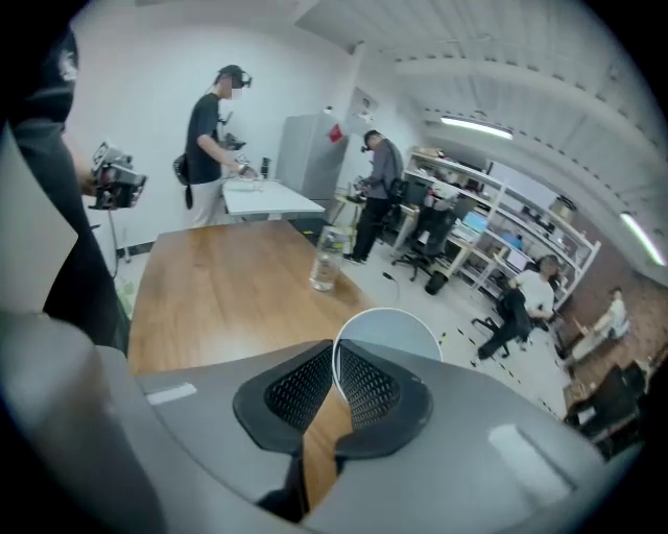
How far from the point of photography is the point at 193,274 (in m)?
0.352

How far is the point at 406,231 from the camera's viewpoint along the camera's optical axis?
2393mm

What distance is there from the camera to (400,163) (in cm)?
136.0

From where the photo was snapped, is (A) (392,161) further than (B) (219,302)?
Yes

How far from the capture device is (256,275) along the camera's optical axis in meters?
0.422

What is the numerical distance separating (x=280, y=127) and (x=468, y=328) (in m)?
3.167

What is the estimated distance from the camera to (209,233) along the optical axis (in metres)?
0.532

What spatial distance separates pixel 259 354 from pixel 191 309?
195 millimetres

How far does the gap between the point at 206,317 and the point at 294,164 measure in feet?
5.115

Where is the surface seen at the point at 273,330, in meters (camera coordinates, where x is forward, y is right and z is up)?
(0.309, -0.133, -0.143)

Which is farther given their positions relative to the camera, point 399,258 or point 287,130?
point 399,258

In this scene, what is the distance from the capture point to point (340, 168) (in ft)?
5.275

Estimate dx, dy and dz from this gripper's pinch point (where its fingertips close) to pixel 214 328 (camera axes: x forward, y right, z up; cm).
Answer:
(16.0, -24.6, -8.2)

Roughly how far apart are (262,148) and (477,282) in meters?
3.654

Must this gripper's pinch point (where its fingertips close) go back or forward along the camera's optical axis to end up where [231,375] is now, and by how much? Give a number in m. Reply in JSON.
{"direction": "back", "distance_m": 0.050}

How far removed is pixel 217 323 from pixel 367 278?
168.2 cm

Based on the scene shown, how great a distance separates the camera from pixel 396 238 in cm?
327.0

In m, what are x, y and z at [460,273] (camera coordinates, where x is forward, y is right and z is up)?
(2.634, 2.436, -0.210)

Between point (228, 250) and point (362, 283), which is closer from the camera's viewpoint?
point (228, 250)

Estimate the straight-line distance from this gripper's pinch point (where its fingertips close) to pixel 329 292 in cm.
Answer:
34.2

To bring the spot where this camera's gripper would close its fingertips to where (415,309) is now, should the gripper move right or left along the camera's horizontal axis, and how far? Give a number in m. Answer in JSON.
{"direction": "right", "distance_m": 0.875}

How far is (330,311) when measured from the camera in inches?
15.47

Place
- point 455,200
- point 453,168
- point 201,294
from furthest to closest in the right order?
point 453,168 > point 455,200 > point 201,294

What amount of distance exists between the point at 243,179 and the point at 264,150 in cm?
47.4

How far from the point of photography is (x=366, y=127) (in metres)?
1.783

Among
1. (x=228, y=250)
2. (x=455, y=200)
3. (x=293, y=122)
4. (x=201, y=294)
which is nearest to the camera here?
(x=201, y=294)

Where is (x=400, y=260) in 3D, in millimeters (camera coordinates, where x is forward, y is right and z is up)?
(2301, 966, 44)
